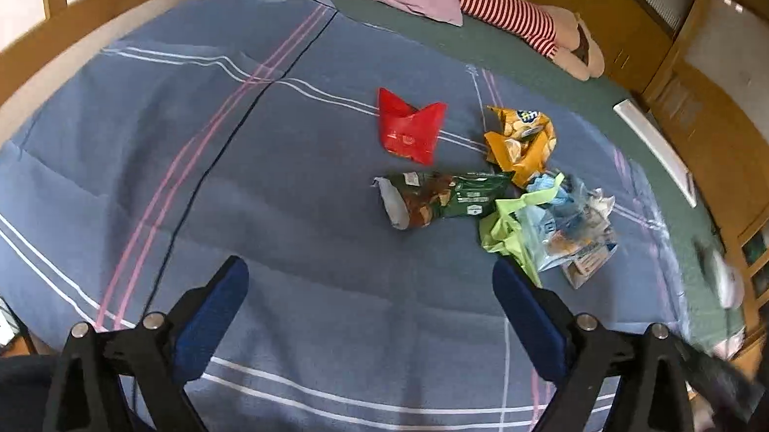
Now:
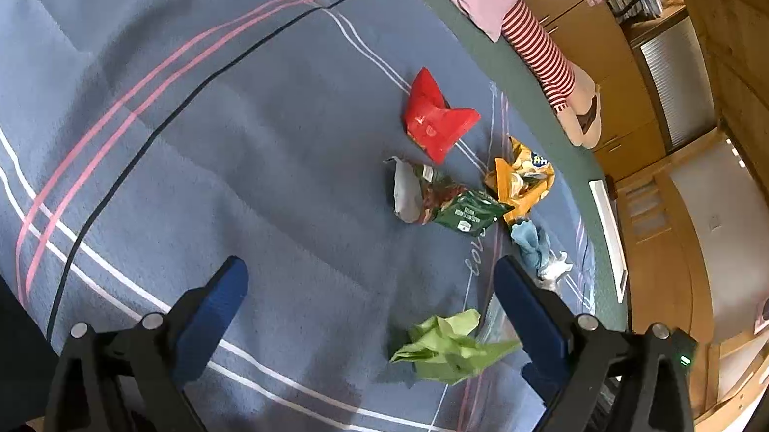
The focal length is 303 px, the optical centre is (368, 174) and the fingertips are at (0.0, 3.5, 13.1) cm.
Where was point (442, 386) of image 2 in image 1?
[502, 367]
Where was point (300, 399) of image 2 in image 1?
[351, 411]
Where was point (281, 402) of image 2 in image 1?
[332, 417]
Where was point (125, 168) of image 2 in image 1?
[161, 268]
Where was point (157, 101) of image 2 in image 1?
[168, 211]
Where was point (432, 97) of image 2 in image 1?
[396, 110]
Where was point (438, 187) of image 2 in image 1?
[425, 186]
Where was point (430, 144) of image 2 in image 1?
[414, 151]
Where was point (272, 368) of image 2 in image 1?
[315, 388]
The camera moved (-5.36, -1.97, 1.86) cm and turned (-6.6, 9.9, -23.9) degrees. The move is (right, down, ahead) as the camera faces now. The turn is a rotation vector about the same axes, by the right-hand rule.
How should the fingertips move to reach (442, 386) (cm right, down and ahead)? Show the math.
Same point in image 1: (502, 367)
Lens distortion: too large to triangulate
Depth by eye ≈ 19.8 cm
Right of the camera ≈ 6.0 cm
Down from the camera ≈ 17.4 cm
Offset = (right, down, depth) − fingertips = (6.0, 17.4, 19.8) − (0.0, 3.5, 13.1) = (6.0, 13.9, 6.7) cm
Between the fingers? no
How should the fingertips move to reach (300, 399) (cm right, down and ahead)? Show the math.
Same point in image 1: (351, 411)
Lens distortion: too large to triangulate
Depth by eye ≈ 13.6 cm
Right of the camera ≈ -3.9 cm
Down from the camera ≈ 13.0 cm
Offset = (right, down, depth) − fingertips = (-3.9, 13.0, 13.6) − (0.0, 3.5, 13.1) = (-3.9, 9.5, 0.5) cm
Between the fingers? no
